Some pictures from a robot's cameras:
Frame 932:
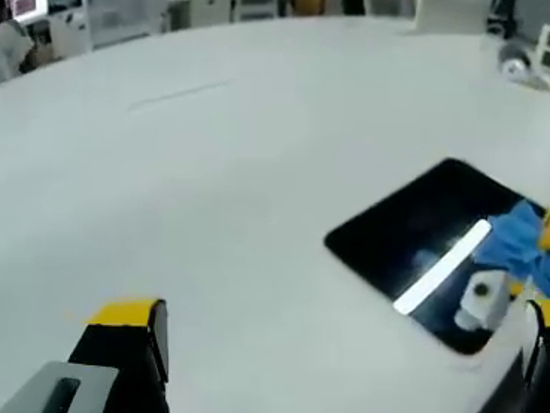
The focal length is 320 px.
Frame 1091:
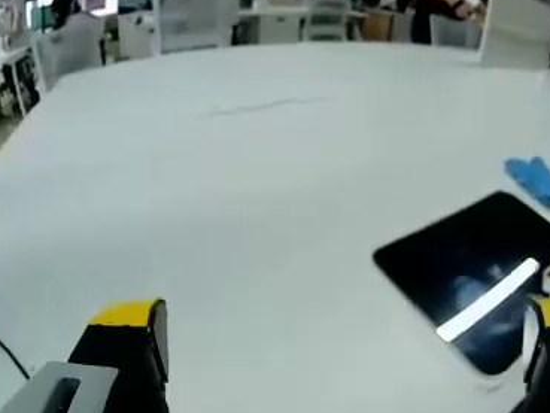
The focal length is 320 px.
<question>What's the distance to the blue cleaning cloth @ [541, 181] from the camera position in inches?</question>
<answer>Approx. 13.0 inches</answer>
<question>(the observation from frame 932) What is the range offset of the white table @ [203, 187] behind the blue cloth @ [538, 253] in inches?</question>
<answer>Approx. 5.0 inches</answer>
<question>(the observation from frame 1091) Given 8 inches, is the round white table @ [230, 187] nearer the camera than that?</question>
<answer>No</answer>
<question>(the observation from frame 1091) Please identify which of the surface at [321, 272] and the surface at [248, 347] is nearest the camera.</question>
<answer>The surface at [248, 347]</answer>
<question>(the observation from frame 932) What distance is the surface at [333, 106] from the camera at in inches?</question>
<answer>Approx. 18.8 inches</answer>
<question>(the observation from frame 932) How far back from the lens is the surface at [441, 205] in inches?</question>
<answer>Approx. 11.5 inches</answer>
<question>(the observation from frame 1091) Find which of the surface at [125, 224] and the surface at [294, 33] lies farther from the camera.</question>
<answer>The surface at [294, 33]</answer>
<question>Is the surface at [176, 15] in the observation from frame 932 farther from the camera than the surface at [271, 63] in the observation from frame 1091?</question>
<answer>Yes</answer>
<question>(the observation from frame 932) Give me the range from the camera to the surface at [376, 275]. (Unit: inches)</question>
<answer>Approx. 9.4 inches</answer>
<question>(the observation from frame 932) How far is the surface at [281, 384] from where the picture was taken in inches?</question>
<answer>Approx. 7.2 inches</answer>
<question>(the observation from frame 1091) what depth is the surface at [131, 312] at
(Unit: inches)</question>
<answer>Approx. 4.0 inches</answer>
